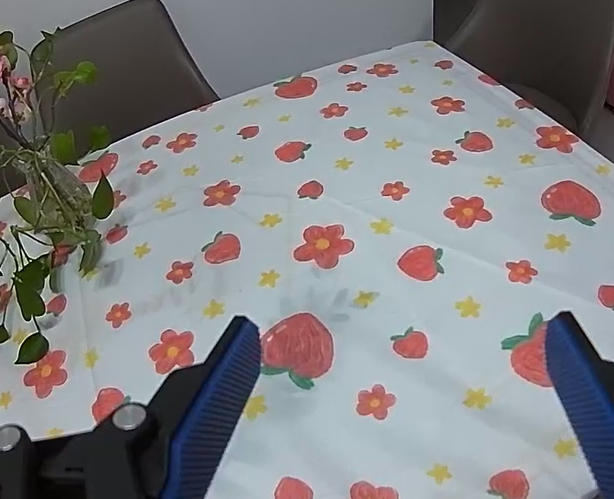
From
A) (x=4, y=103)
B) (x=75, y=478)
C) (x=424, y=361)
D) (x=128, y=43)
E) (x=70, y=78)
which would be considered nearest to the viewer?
(x=75, y=478)

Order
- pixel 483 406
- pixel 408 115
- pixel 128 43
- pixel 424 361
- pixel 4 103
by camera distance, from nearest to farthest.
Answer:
pixel 483 406, pixel 424 361, pixel 4 103, pixel 408 115, pixel 128 43

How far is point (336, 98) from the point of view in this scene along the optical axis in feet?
2.458

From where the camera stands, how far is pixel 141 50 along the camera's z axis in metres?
1.057

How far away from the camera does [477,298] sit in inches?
17.84

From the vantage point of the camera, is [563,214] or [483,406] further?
[563,214]

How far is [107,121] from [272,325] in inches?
33.88

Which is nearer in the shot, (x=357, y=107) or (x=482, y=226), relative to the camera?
(x=482, y=226)

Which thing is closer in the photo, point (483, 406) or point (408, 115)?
point (483, 406)

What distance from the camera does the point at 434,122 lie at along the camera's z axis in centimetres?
66.2

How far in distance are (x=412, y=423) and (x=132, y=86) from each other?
3.404 feet

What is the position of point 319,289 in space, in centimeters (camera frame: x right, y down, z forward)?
(1.3, 4.2, 49.9)

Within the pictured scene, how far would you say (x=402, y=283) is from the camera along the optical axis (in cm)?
48.5

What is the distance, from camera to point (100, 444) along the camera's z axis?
0.253 ft

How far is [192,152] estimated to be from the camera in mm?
713

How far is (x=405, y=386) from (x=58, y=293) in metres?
0.450

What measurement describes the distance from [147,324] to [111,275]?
0.342 ft

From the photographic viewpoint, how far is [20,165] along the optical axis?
0.531m

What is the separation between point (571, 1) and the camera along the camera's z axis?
939 millimetres

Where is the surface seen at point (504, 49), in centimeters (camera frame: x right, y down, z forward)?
(54.3, -56.6, 115.0)

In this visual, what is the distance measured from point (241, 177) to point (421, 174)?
0.247 m

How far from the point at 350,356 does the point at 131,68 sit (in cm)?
96.2

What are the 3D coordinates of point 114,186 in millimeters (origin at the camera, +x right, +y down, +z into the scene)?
(-306, -90, 691)
